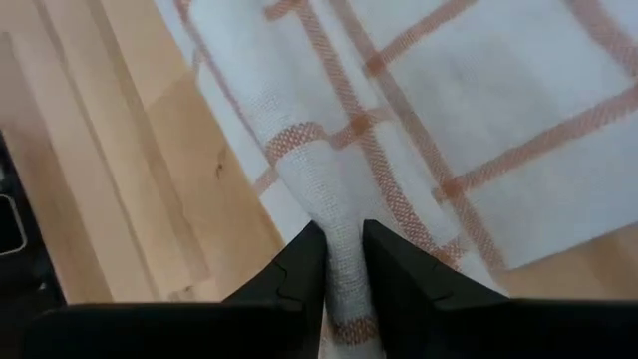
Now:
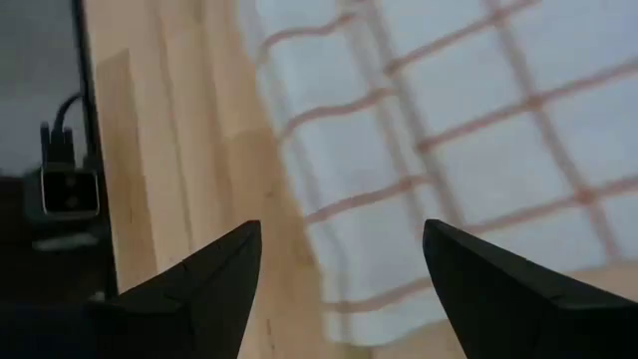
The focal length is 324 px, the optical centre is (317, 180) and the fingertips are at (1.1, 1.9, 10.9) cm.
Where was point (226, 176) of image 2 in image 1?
[161, 159]
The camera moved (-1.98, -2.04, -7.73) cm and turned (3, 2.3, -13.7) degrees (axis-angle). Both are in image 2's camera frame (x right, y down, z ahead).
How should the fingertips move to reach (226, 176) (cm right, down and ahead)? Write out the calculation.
In image 1: (161, 159)
Lens distortion: small
With the camera's turn undone = (161, 159) rotated by (-3, -2.3, 13.7) degrees = (153, 137)
Shift in x = 153 - 226 = -73 px
Pixels from centre = 153 - 317 = -164 px
Depth = (focal length * move right - pixels from centre * move ahead) / shift = (324 * (-1.98) - (-164) * (-7.73)) / (-73) = (-641.52 - 1267.72) / (-73) = -1909.24 / (-73) = 26.2 cm
Right of the camera = (x - centre x) * depth / focal length = (226 - 317) * 26.2 / 324 = -7.4 cm
Down from the camera = (y - centre y) * depth / focal length = (176 - 180) * 26.2 / 324 = -0.3 cm
From the fingertips = (right, down, depth) - fingertips = (-7.4, -0.3, 26.2) - (1.1, 1.9, 10.9) = (-8.5, -2.2, 15.3) cm
Is that point where the fingertips would close? no
